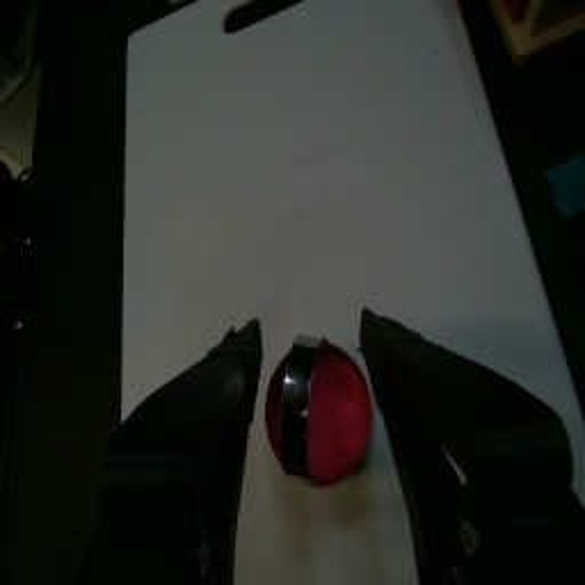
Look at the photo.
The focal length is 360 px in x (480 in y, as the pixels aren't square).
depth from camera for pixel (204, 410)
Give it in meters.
0.083
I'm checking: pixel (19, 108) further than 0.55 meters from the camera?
yep
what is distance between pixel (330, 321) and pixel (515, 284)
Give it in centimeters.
9.6
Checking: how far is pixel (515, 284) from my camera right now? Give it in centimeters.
18.0
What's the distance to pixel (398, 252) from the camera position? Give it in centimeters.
20.2
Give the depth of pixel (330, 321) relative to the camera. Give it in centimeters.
20.5
